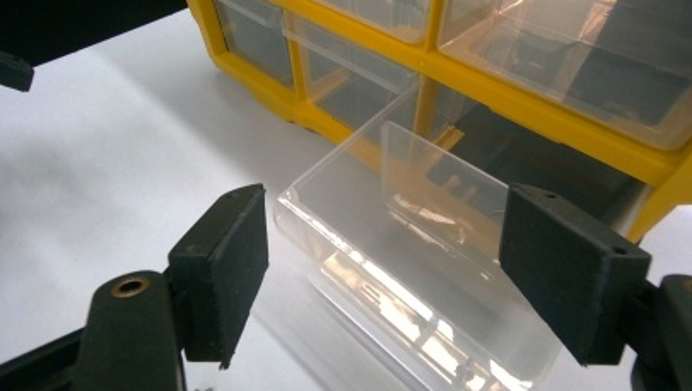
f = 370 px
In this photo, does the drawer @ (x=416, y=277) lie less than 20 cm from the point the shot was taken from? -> No
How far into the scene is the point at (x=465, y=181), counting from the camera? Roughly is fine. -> Roughly 18 cm.
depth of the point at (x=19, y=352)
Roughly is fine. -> Roughly 22 cm from the viewpoint.
